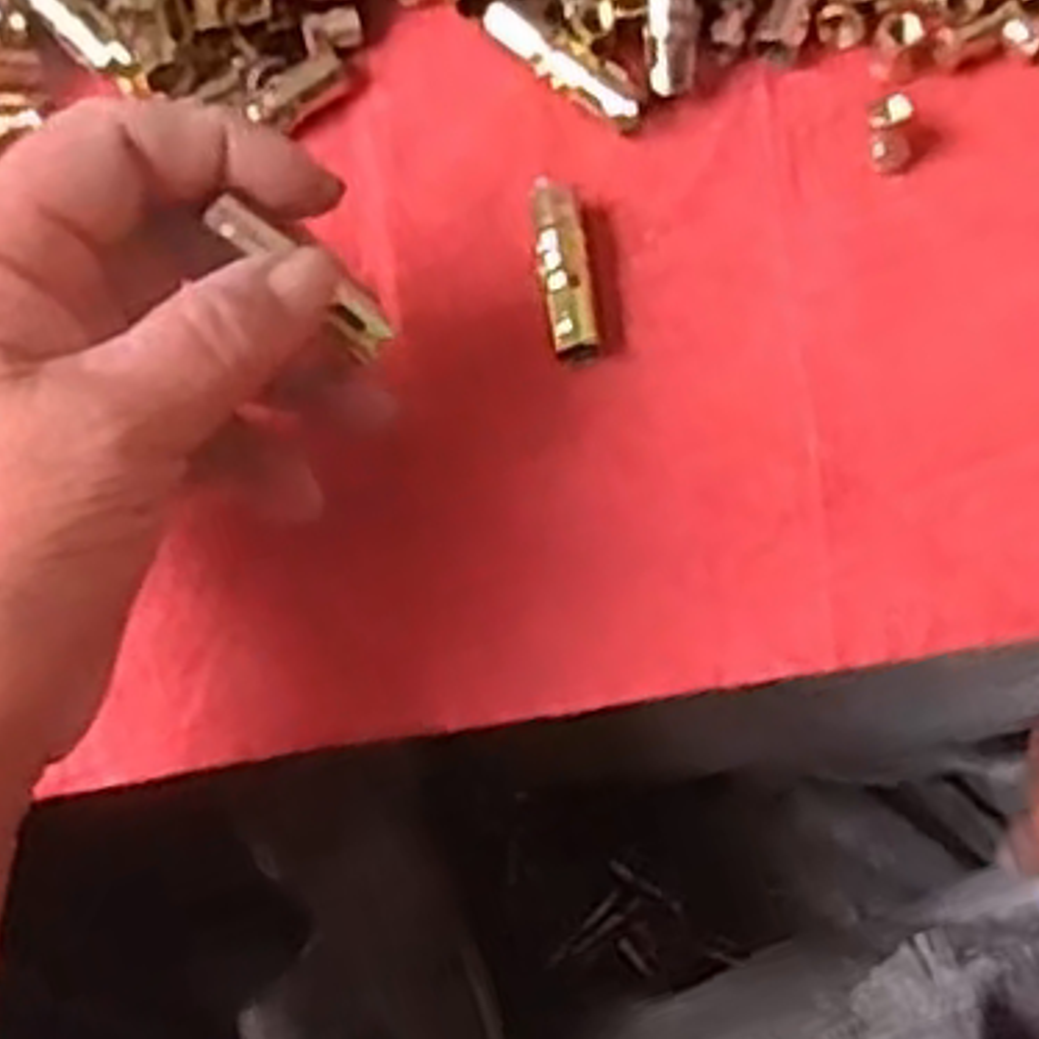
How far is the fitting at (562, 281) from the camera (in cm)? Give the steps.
Opposite edges: (552, 181), (577, 360)
True span ~ 4.0 cm
Span in the image = sqrt((577 - 552)**2 + (360 - 181)**2) = 181 px
Focal length ~ 1650 px
Distance from the camera = focal length * true span / span in the image = 1650 * 4.0 / 181 = 36.5 cm
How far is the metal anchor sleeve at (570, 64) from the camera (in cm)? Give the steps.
Opposite edges: (484, 11), (640, 116)
True span ~ 4.3 cm
Span in the image = sqrt((640 - 484)**2 + (116 - 11)**2) = 188 px
Distance from the camera = focal length * true span / span in the image = 1650 * 4.3 / 188 = 37.7 cm
